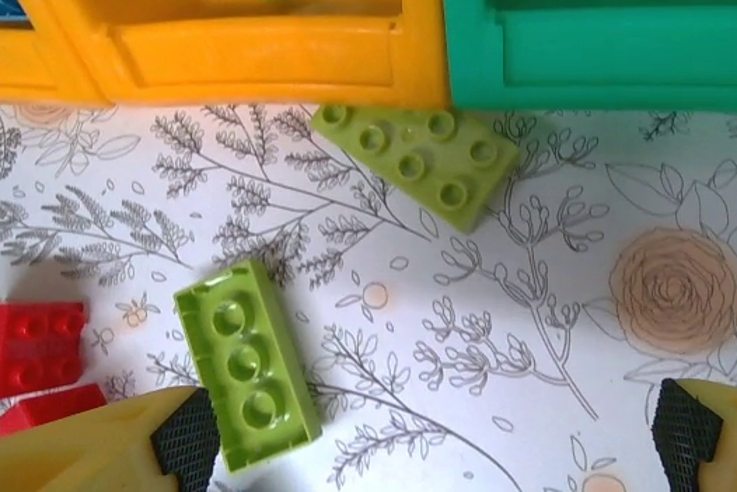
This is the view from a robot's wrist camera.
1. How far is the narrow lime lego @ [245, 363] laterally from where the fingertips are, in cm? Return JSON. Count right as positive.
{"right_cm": -6.3}
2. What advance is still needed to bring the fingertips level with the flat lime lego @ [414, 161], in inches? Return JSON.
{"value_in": 3.6}
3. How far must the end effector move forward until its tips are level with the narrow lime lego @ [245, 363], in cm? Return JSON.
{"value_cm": 7.7}
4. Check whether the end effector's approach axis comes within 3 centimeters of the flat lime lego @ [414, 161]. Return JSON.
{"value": true}
